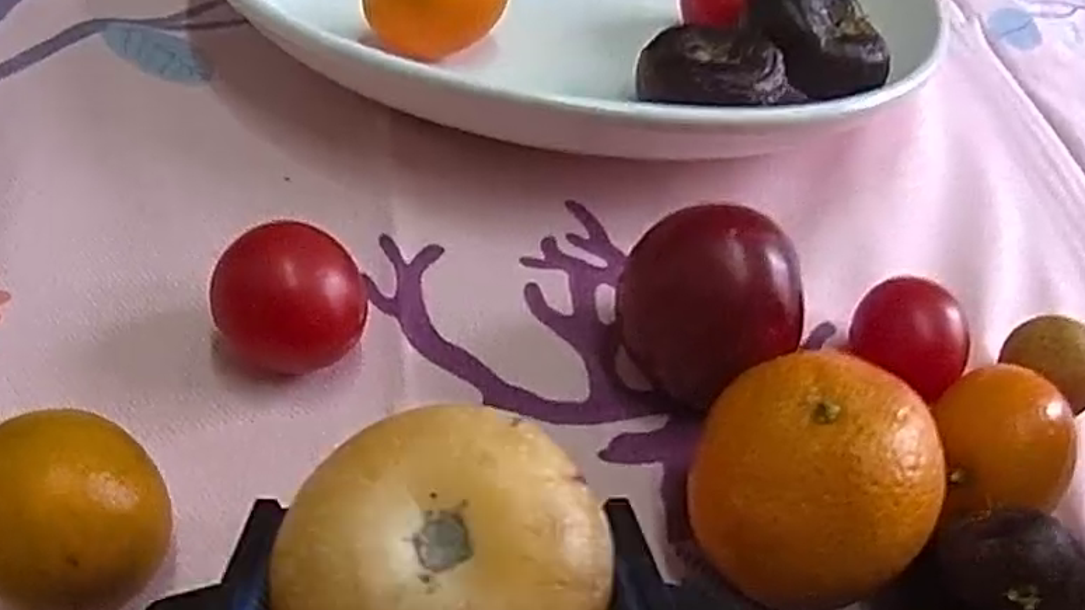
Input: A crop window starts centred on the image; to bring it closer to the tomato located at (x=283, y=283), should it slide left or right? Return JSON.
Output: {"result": "left"}
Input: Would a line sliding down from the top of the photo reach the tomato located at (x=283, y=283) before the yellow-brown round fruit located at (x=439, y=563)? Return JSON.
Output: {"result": "yes"}
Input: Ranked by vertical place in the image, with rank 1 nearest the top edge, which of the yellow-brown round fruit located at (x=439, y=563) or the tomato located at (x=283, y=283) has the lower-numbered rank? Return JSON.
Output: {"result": "the tomato"}
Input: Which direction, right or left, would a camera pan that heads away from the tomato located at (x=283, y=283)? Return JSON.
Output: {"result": "right"}
